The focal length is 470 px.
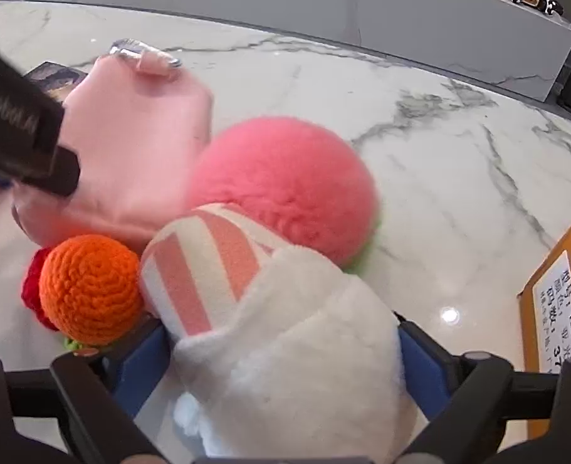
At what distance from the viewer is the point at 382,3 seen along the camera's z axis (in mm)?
1292

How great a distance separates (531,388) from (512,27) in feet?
5.077

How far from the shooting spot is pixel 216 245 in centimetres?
12.5

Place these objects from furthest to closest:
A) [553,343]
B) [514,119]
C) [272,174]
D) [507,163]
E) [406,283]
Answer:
1. [514,119]
2. [507,163]
3. [406,283]
4. [553,343]
5. [272,174]

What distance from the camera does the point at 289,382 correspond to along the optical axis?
0.112m

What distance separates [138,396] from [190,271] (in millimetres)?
37

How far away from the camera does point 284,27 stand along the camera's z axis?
1371 millimetres

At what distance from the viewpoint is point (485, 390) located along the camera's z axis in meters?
0.079

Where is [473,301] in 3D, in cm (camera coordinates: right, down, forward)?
(10.4, 3.9, 24.3)

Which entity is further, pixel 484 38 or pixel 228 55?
pixel 484 38

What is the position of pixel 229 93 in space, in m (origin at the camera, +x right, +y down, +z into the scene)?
(-0.041, -0.101, 0.333)

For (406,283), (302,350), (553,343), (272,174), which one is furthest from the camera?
(406,283)

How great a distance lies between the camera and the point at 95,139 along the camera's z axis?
0.194 meters

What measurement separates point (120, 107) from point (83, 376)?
15.9 centimetres

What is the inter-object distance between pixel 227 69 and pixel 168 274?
27.4cm

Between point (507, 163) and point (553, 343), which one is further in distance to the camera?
point (507, 163)

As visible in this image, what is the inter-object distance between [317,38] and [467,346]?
135.0 centimetres

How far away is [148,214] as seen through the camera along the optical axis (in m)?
0.185

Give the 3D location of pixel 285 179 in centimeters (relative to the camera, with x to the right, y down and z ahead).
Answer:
(0.0, -1.9, 17.3)

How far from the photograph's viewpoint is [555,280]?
21.3 centimetres

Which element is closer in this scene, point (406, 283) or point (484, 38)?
point (406, 283)

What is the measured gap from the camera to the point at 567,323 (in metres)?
0.190

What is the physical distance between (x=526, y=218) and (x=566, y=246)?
0.327 ft
